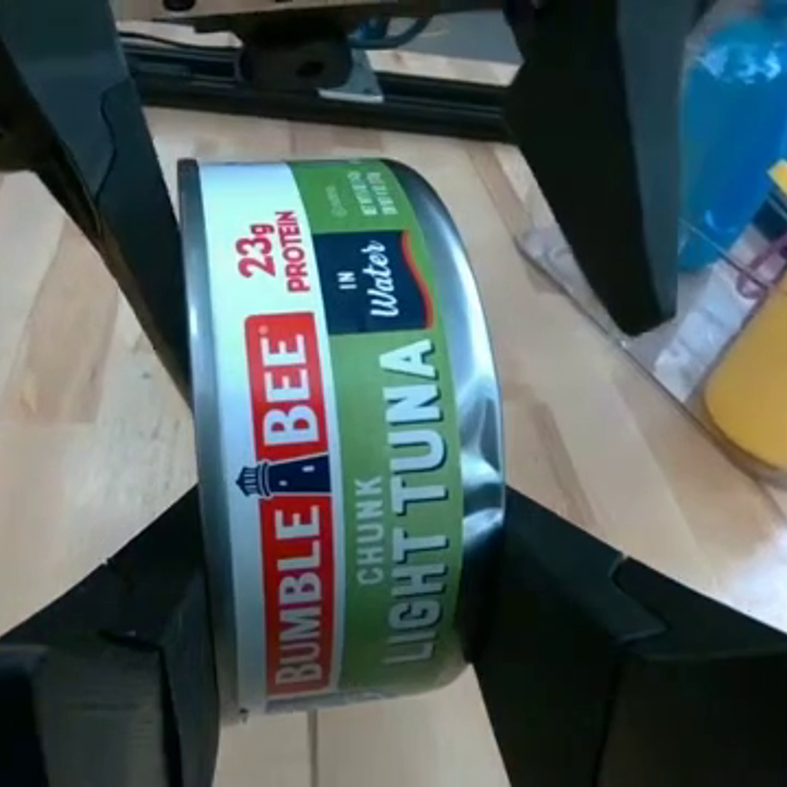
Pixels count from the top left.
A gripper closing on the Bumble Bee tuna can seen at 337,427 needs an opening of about 4 centimeters.
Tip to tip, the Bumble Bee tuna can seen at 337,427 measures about 7 centimeters.
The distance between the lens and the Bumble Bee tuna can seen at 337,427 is 8 centimeters.
